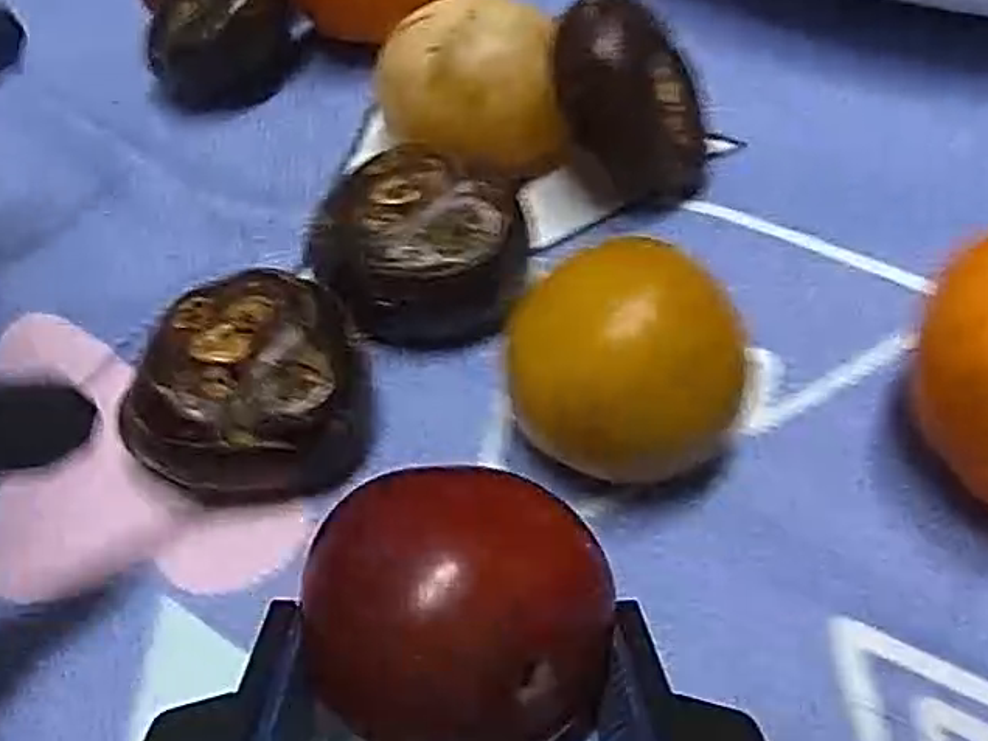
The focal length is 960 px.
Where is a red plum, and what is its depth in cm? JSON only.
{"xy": [462, 643], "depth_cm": 10.0}
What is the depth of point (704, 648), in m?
0.130
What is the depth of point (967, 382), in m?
0.121
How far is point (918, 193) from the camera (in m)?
0.178
